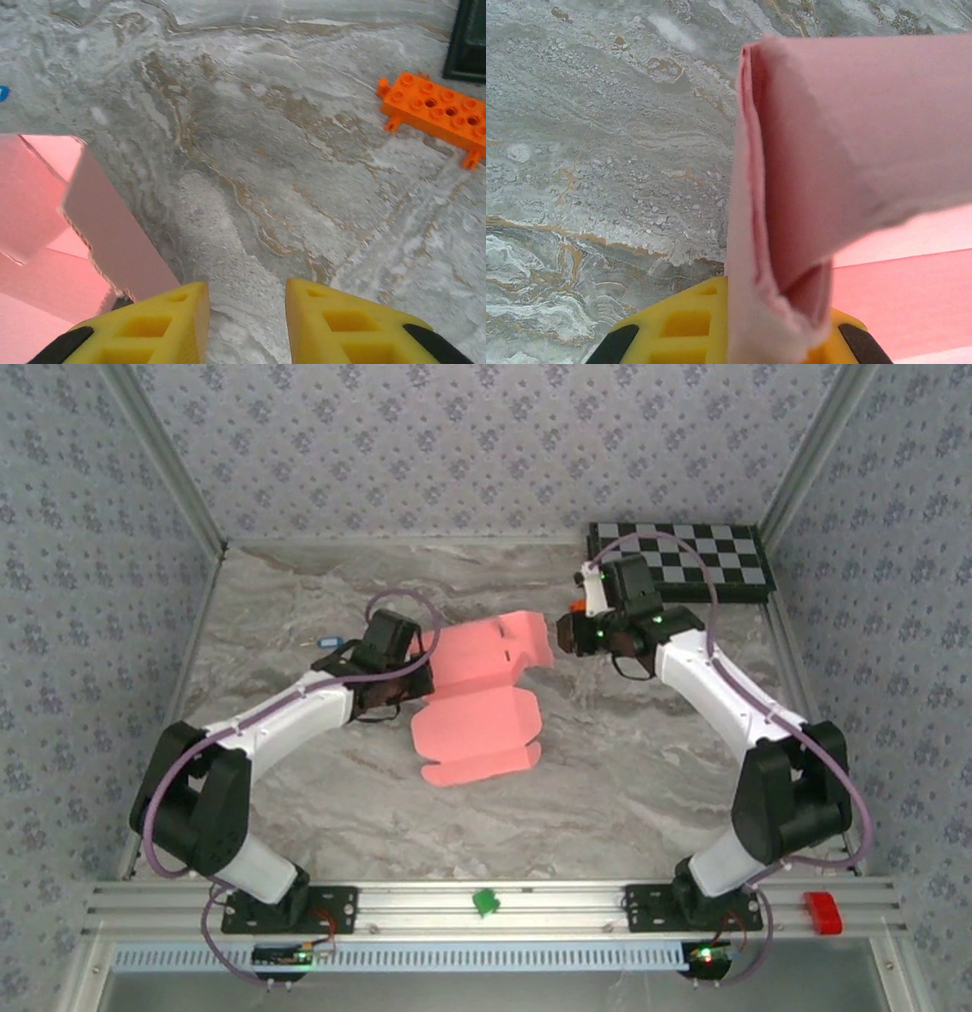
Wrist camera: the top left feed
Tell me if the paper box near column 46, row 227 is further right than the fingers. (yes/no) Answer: no
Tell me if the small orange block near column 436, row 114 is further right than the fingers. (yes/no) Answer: yes
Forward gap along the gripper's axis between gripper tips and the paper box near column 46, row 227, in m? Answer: Roughly 0.046 meters.
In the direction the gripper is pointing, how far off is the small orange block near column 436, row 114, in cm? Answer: Close to 16.0 centimeters.
